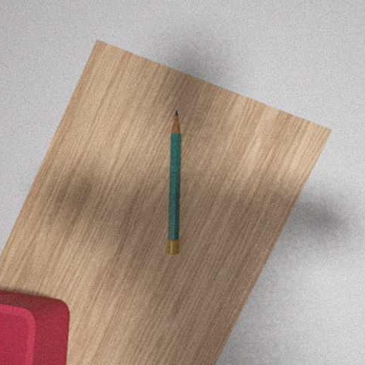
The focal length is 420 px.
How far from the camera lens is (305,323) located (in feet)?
1.035

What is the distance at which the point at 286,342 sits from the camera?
0.318 m

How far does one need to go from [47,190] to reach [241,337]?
0.225m

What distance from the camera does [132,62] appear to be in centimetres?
38.8

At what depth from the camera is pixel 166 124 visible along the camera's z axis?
1.213ft

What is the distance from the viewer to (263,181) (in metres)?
0.336

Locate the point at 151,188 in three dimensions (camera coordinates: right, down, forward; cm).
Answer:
(-2.7, 0.6, 36.8)

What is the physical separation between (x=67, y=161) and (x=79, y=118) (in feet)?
0.143

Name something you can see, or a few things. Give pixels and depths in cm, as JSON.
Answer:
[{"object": "tray", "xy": [9, 331], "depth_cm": 40.2}, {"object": "pencil", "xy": [174, 188], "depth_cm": 35.1}]

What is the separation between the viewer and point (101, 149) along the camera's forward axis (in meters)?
0.390

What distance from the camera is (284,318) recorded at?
321 millimetres

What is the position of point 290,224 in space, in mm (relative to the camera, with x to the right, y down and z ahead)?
(83, 32, 326)

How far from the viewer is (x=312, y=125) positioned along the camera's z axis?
32.7 centimetres

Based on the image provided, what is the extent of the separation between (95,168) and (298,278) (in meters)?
0.202

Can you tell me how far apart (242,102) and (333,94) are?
0.228 ft
